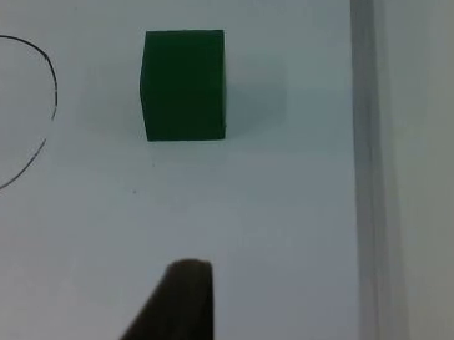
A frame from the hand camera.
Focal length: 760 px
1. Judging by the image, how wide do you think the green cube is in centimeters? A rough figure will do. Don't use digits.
Five centimetres.
